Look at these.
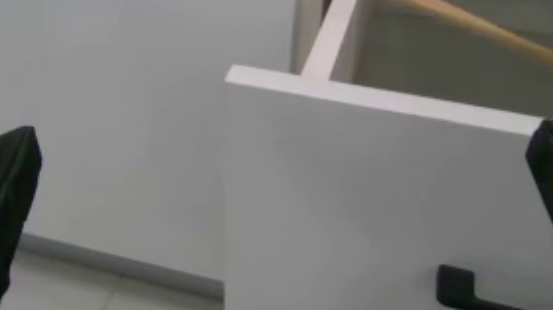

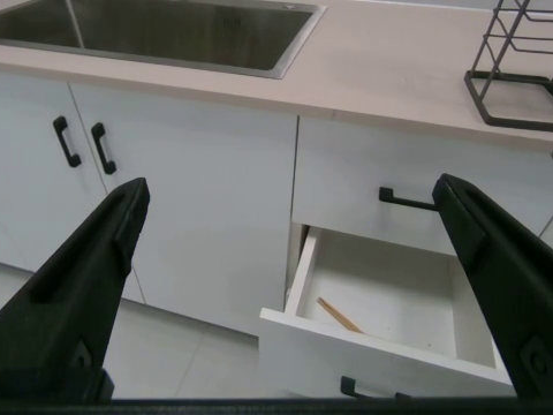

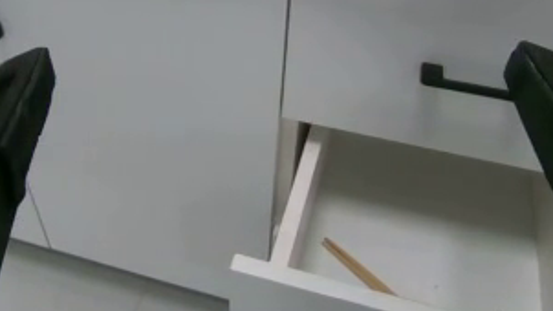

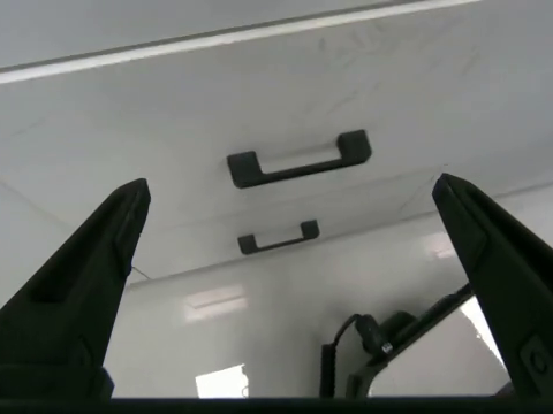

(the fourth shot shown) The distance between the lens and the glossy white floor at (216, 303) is 62 cm.
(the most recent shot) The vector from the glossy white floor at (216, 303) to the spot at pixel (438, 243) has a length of 41 cm.
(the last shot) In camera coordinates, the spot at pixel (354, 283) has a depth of 65 cm.
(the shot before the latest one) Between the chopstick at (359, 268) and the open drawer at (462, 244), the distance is 14 cm.
